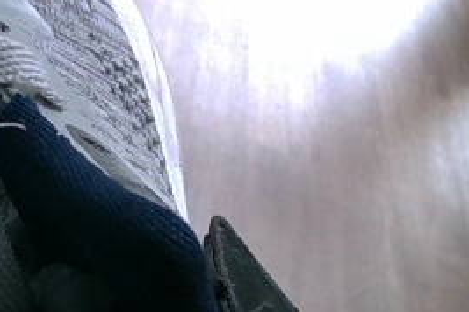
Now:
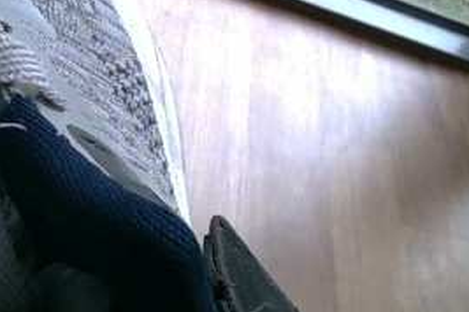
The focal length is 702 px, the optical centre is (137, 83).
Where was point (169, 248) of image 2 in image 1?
on the gripper
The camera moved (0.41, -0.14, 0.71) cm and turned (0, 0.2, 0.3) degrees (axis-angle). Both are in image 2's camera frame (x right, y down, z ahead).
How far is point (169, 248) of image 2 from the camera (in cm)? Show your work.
Same point in image 1: it moves with the camera, so can't triangulate
Depth ≈ 7.0 cm
